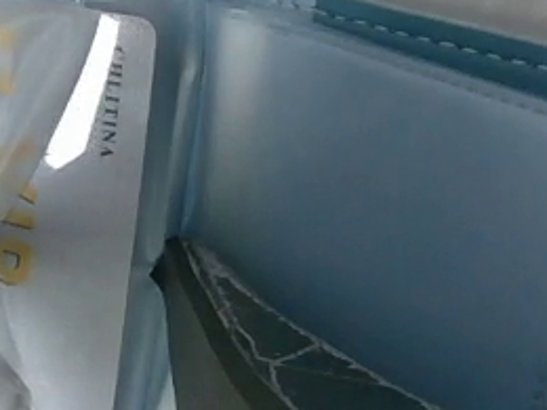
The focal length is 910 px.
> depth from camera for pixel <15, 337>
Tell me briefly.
Measured from the camera, pixel <15, 337> is 6.2 in away.
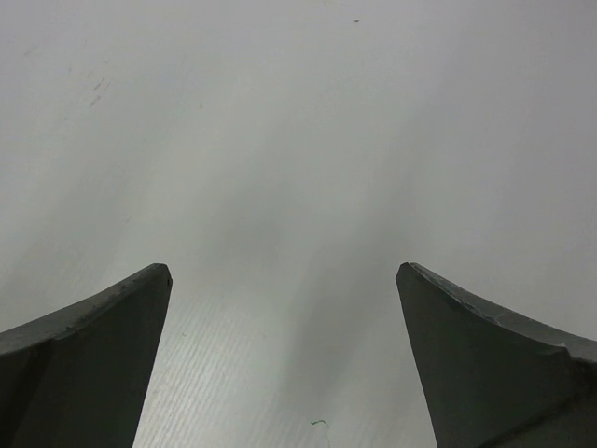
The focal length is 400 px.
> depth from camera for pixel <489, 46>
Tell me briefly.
Measured from the camera, pixel <489, 46> is 12.7 in away.
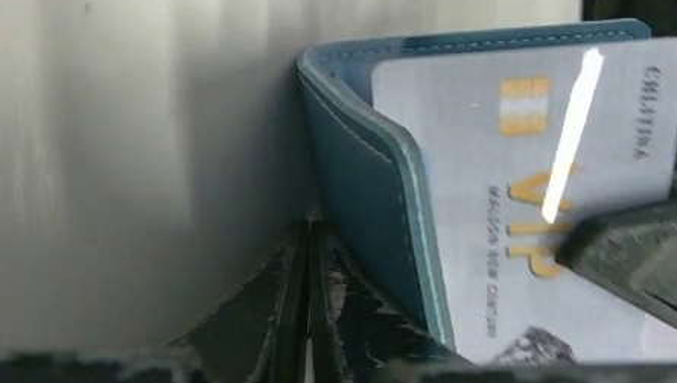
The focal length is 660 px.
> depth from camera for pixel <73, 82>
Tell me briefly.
Measured from the camera, pixel <73, 82> is 3.7 in away.
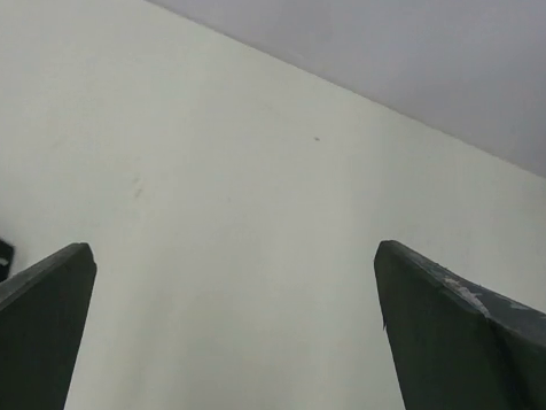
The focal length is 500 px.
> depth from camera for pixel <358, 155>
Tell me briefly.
Measured from the camera, pixel <358, 155> is 23.6 in away.
